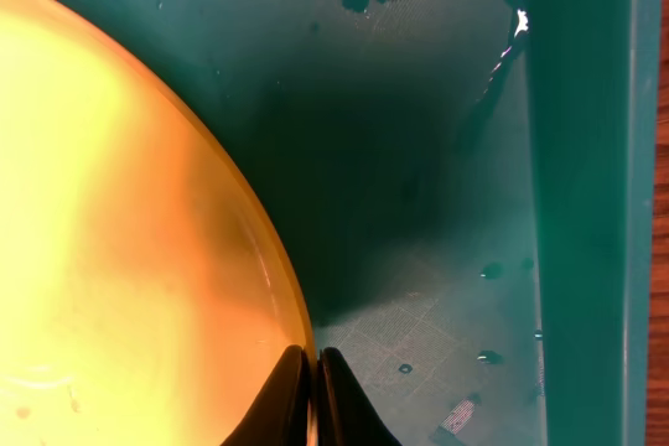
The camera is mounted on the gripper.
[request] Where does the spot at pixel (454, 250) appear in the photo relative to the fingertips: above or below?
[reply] above
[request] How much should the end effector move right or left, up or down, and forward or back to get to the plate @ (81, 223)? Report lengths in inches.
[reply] left by 2.3 inches / up by 1.1 inches / forward by 0.8 inches
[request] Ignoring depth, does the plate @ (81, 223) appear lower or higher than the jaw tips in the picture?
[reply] higher
